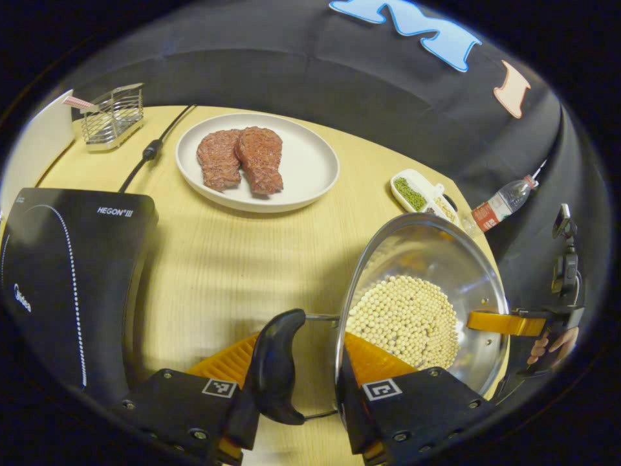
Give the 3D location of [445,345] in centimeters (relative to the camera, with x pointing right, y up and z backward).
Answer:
(17.1, -15.8, -18.0)

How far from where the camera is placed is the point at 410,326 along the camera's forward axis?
0.18 meters

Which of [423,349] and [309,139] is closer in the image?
[423,349]

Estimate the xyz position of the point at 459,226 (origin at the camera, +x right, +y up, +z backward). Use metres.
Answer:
(0.361, 0.019, -0.405)

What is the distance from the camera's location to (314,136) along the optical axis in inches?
11.89

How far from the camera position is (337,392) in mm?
71

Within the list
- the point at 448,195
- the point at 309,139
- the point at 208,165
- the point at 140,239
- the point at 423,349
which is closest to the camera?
the point at 140,239

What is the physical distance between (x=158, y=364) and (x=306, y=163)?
33.4 centimetres

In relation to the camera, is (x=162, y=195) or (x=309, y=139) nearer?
(x=162, y=195)

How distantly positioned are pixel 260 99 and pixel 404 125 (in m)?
0.35

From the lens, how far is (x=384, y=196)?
1.106ft

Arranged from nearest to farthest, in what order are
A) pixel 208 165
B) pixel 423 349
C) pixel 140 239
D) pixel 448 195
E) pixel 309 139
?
pixel 140 239 → pixel 423 349 → pixel 208 165 → pixel 309 139 → pixel 448 195

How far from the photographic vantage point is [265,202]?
0.645ft

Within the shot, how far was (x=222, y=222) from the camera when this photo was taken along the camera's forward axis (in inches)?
8.09

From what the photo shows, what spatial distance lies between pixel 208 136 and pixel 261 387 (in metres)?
0.32

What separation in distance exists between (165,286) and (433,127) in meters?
0.66

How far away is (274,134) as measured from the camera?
265mm

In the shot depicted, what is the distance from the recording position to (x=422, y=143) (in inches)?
18.56

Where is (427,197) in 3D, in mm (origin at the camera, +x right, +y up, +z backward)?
(232, 80, -356)

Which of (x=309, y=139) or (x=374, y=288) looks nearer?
(x=374, y=288)

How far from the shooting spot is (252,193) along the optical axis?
23.3cm

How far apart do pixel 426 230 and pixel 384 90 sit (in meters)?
0.39

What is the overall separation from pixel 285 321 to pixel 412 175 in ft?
1.35
